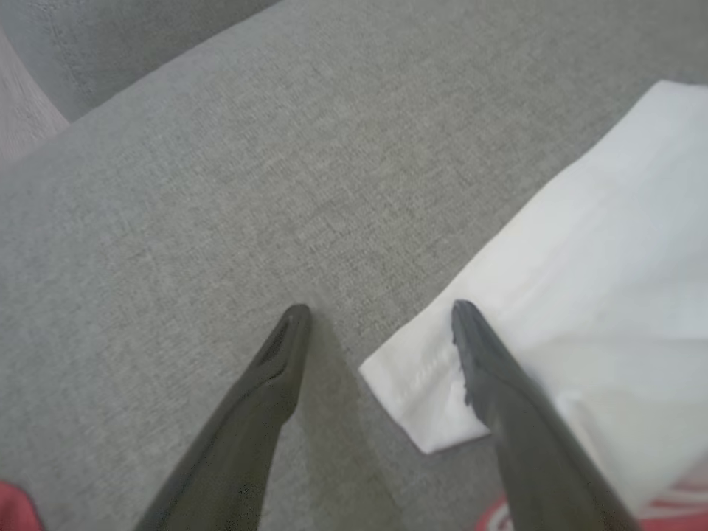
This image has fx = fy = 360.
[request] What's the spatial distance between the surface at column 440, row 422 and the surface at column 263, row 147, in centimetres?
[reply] 9.7 centimetres or so.
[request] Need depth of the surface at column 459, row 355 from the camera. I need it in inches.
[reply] Somewhere near 3.4 inches.
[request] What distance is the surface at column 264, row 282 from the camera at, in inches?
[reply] Roughly 4.1 inches.
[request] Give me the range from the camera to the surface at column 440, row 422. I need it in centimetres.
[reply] Looks like 9.0 centimetres.
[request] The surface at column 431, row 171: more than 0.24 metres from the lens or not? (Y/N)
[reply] N
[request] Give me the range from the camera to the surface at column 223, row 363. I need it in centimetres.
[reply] 10.1 centimetres.
